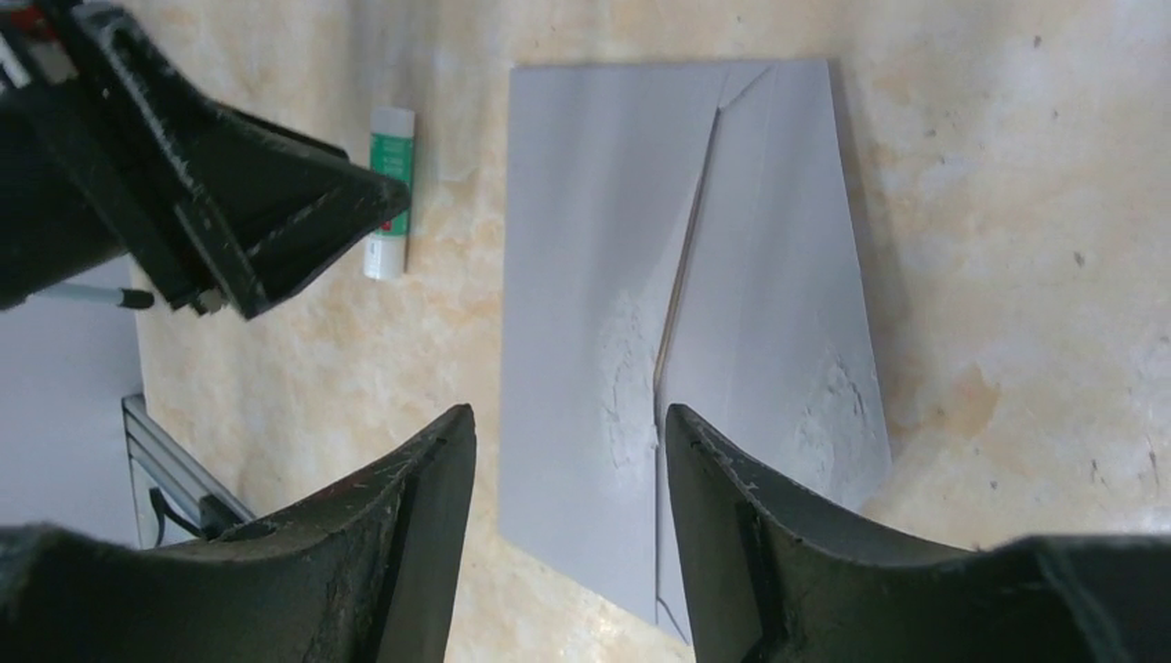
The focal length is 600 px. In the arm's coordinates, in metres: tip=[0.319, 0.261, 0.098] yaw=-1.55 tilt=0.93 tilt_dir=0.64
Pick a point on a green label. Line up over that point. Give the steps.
Green label: at (392, 148)
Spot straight below the gripper: (712, 365)
Offset right in the image: about -0.155 m
Offset up in the image: about 0.085 m
Image right, in the arm's axes = (cos(yaw), sin(yaw)) = (cos(-1.55), sin(-1.55)) = (0.021, -1.000)
Image up, in the arm's axes = (-sin(yaw), cos(yaw)) = (1.000, 0.021)
Move = offset right * image right + offset up * image up = -0.155 * (0.021, -1.000) + 0.085 * (1.000, 0.021) = (0.082, 0.157) m
New position = tip + move = (0.319, 0.261) + (0.082, 0.157) = (0.401, 0.418) m
Length of the move = sqrt(0.082^2 + 0.157^2) = 0.177 m
Lined up to begin with (within 0.02 m)? 0.177 >= 0.02, so no
